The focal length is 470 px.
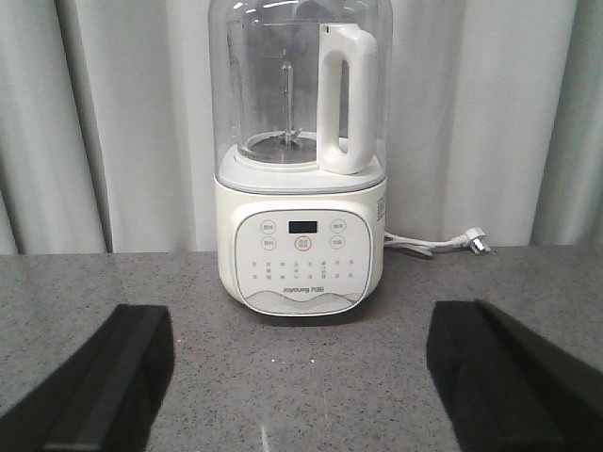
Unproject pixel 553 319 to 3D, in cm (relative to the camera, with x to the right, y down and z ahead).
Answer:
(29.4, 12.6, 55.1)

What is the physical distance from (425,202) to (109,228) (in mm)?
473

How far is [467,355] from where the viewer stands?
86 mm

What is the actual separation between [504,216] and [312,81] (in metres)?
0.379

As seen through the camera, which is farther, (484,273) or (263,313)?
(484,273)

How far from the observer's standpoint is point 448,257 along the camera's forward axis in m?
0.683

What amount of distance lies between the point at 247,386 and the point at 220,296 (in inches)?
6.32

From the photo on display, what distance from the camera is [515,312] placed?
1.849 ft

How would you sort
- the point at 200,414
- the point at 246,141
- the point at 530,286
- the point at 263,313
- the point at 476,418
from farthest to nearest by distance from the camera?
the point at 530,286, the point at 246,141, the point at 263,313, the point at 200,414, the point at 476,418

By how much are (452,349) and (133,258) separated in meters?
0.663

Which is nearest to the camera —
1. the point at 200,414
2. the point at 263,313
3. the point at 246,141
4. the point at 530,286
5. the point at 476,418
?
the point at 476,418

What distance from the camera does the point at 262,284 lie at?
51.1 cm

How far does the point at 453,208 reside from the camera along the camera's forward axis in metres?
0.699

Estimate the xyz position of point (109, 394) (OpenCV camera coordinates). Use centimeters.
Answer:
(-3.1, 3.0, 7.6)

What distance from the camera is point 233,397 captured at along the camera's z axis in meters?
0.447

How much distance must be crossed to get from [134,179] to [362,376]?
0.409m

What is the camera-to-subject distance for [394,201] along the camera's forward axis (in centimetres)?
68.9

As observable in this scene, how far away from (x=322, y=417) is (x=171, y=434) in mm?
133

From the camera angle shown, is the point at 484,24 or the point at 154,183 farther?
the point at 154,183

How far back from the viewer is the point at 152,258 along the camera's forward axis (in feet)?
2.265

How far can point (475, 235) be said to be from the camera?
0.683 meters

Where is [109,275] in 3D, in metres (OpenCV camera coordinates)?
(-0.266, 0.088, 0.648)

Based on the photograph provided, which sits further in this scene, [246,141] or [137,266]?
[137,266]
